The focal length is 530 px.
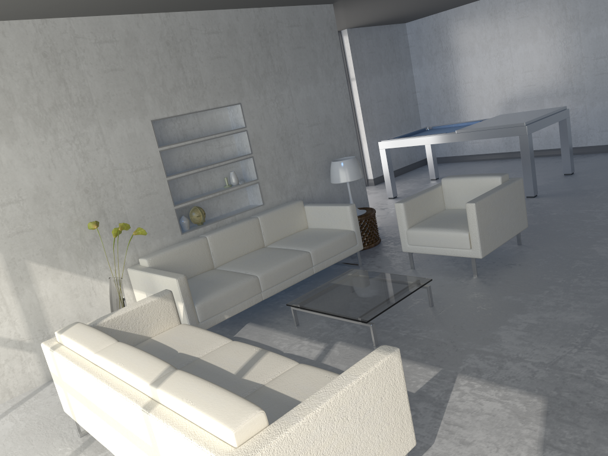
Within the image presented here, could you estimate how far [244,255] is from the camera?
15.3 ft

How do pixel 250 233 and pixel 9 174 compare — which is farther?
pixel 250 233

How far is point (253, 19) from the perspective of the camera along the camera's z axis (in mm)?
4961

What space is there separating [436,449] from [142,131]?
323cm

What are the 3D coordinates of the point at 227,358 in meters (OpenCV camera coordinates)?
(-0.40, 0.68, 2.73)

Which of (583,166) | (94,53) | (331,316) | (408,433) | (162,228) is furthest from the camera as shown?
(583,166)

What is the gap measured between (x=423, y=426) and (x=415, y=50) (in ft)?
26.0

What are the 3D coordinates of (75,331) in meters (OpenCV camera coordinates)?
(-1.21, 0.54, 2.78)

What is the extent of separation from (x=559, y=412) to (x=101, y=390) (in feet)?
6.69

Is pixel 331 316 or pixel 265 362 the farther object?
pixel 331 316

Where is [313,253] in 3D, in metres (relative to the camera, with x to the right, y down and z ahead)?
(0.08, 0.22, 4.43)

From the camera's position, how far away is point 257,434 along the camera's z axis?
1.68m

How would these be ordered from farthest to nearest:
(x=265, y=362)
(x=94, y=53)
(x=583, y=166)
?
(x=583, y=166) > (x=94, y=53) > (x=265, y=362)

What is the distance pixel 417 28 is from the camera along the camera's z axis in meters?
9.00

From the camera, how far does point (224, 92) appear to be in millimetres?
4768

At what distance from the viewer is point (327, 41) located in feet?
18.4

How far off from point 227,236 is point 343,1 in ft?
9.61

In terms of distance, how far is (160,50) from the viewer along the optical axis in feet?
14.2

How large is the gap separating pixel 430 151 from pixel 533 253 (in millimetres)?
3951

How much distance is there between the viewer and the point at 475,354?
9.83ft

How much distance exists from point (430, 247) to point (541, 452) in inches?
89.9

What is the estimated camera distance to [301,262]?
4335 mm
